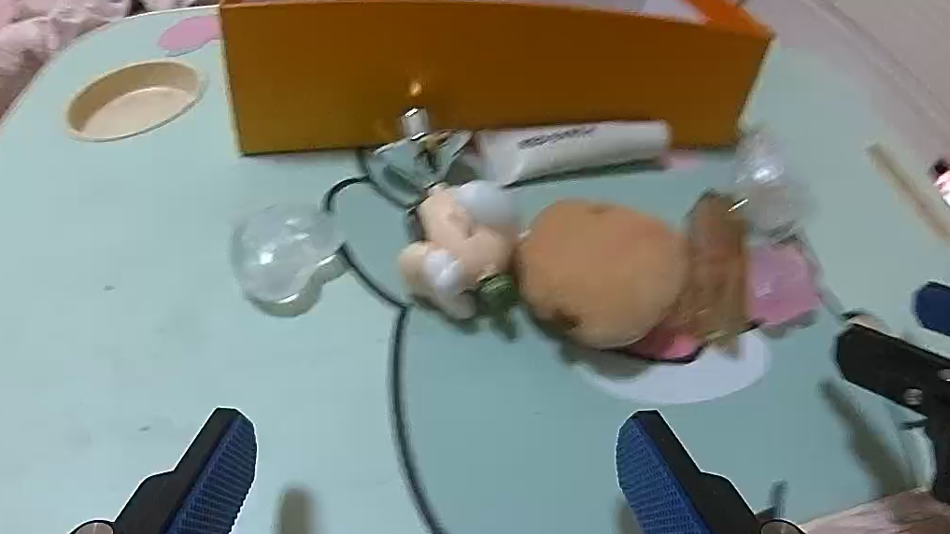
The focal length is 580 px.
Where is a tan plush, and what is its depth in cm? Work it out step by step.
Position in the image: (600, 268)
Opposite edges: (519, 245), (675, 301)
Apparent size = sqrt((675 - 519)**2 + (301 - 245)**2) = 166 px
Physical size ~ 5.0 cm
Distance = focal length * physical size / apparent size = 580 * 5.0 / 166 = 17.5 cm
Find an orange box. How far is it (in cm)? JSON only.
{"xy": [485, 23], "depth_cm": 19.9}
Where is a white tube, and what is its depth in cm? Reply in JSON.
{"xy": [517, 154], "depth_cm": 22.7}
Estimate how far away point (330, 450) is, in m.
0.146
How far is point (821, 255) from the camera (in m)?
0.219
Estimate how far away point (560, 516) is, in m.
0.137
